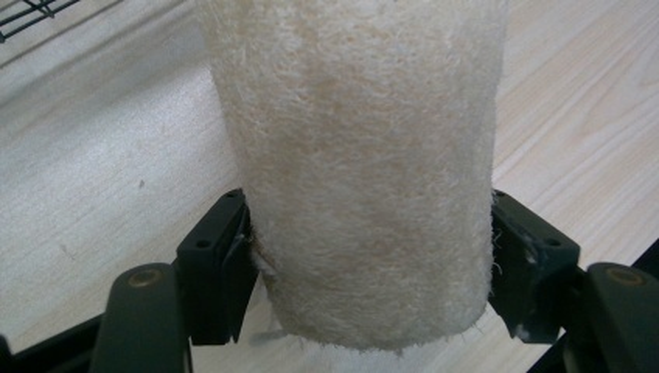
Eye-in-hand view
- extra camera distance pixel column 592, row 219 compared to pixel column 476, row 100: 4 in
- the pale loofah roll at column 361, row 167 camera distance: 2 in
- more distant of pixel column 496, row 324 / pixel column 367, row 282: pixel column 496, row 324
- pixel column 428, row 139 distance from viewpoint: 2 in
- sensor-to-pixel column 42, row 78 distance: 4 in
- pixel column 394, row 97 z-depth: 2 in
